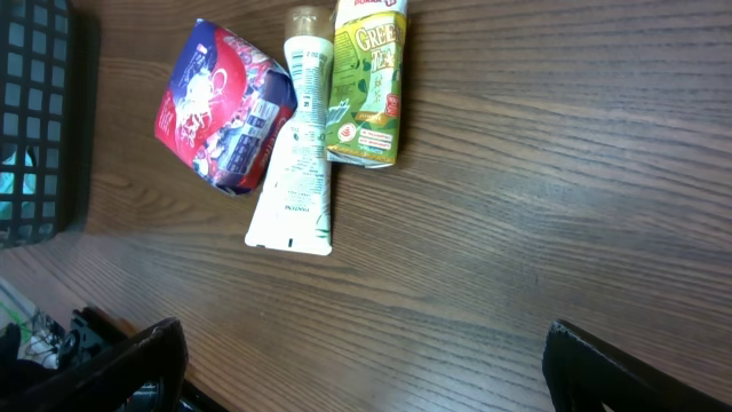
Q1. To be placed on the cream tube, does the packet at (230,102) have to go down or up in the frame?
A1. Down

Q2. What lateral direction in this image must the cream tube travel to become aligned with the gripper?
A2. Right

Q3. State whether the fingertips appear to the right or left of the packet in the image.
A3. Right

